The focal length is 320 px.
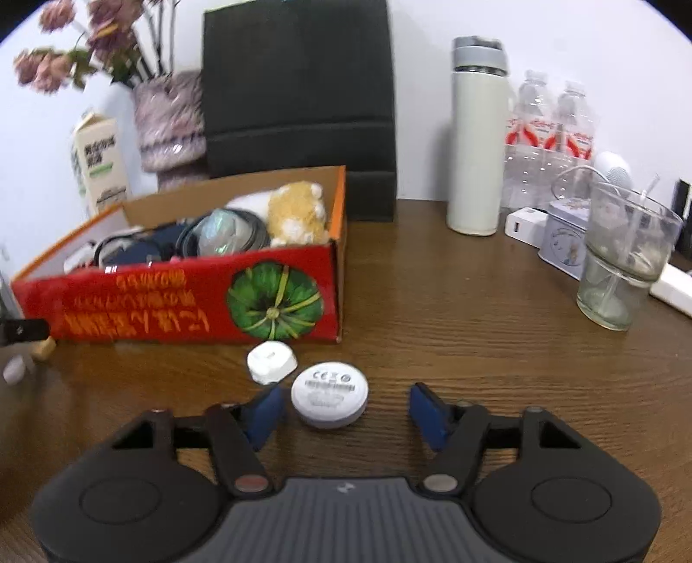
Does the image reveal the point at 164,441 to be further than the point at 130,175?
No

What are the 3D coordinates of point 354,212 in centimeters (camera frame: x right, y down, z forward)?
(0.8, -12.5, 39.6)

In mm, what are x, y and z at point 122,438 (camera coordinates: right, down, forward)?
(-61, 34, 66)

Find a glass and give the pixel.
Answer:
(623,260)

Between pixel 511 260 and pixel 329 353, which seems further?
pixel 511 260

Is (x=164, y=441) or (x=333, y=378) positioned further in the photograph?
(x=333, y=378)

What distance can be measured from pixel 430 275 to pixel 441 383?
125 mm

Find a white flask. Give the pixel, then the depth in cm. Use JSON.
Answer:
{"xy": [476, 143], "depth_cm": 29.2}

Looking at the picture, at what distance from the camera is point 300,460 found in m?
0.144

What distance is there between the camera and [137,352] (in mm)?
208

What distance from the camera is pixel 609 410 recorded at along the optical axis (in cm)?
14.5

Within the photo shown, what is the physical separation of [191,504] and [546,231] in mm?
365

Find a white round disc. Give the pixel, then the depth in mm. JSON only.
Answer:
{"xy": [329, 399], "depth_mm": 163}

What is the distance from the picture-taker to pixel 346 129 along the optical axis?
0.340 m

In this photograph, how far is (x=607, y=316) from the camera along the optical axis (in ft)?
0.673

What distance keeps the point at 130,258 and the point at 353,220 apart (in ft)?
0.879

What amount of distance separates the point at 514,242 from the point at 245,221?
29.7cm

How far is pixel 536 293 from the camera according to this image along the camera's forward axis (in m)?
0.251

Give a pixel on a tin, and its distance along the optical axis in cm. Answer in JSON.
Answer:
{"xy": [562, 247], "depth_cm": 27.4}

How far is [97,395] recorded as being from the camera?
0.564 ft

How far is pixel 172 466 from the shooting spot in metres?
0.055

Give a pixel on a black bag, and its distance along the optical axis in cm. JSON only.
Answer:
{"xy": [298, 87], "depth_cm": 32.0}
